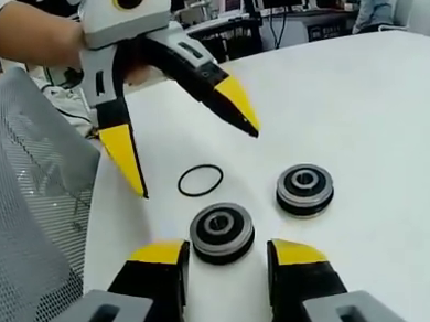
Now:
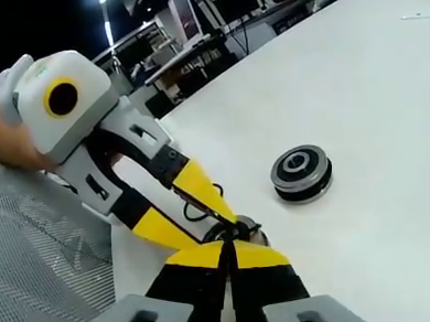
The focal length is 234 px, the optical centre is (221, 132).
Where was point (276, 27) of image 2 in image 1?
[310, 29]
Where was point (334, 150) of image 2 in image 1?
[338, 179]
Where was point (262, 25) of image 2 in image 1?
[298, 23]
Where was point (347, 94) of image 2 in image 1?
[365, 130]
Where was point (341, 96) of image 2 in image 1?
[359, 130]
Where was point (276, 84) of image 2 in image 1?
[300, 90]
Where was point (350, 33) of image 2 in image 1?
[383, 70]
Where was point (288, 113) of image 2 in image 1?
[305, 124]
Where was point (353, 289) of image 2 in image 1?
hidden
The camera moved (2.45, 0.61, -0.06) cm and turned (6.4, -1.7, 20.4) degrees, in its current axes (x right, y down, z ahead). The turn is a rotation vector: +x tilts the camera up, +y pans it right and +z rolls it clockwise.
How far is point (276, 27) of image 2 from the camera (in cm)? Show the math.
Match in image 1: (310, 29)
Lens distortion: too large to triangulate
Depth ≈ 193.5 cm
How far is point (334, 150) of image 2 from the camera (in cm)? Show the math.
Match in image 1: (338, 179)
Lens distortion: too large to triangulate
Depth ≈ 16.7 cm
